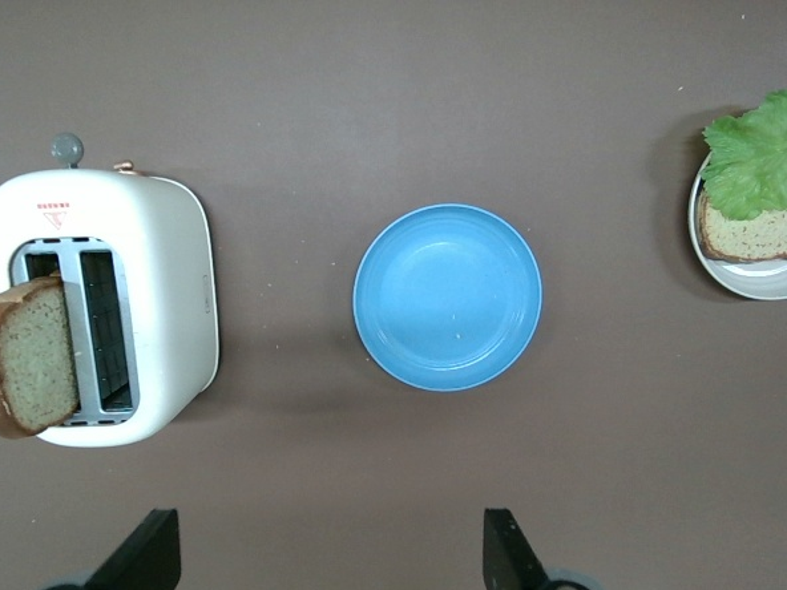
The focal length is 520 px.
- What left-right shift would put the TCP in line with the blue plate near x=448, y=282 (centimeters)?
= right by 9.8
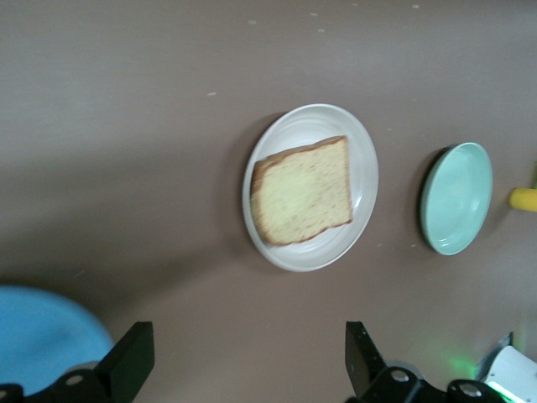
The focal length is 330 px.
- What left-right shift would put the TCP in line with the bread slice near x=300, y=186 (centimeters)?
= right by 4.5
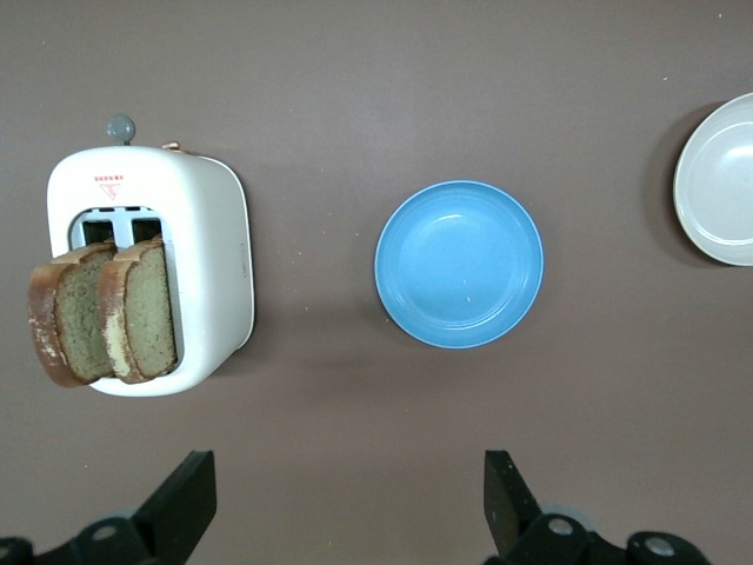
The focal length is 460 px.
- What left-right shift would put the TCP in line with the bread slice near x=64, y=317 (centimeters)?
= left by 22.2
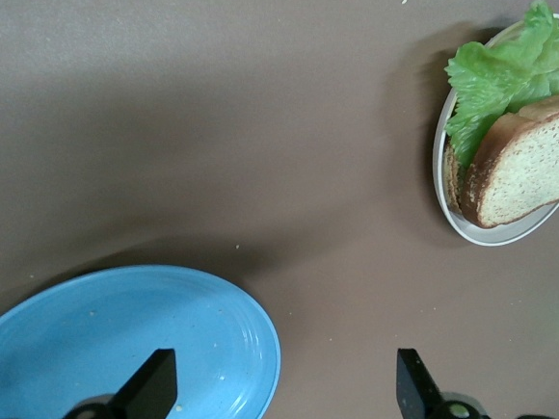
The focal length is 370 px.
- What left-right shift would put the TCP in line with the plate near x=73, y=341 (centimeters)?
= left by 14.2
